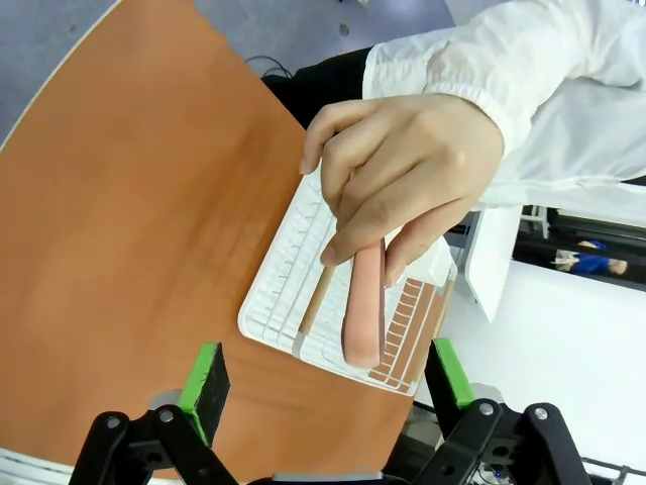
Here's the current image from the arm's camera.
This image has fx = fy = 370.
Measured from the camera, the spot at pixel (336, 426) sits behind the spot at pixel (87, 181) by 42.4 cm.
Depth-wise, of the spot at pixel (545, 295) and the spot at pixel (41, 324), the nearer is the spot at pixel (41, 324).
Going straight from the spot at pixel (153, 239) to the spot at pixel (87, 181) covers 10.9 cm.
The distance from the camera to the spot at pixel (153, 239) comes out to 40.8 cm.
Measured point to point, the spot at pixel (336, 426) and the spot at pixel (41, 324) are 64.7 cm apart.
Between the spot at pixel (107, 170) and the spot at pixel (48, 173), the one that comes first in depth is the spot at pixel (48, 173).
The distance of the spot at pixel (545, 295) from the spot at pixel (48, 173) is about 189.7 cm.
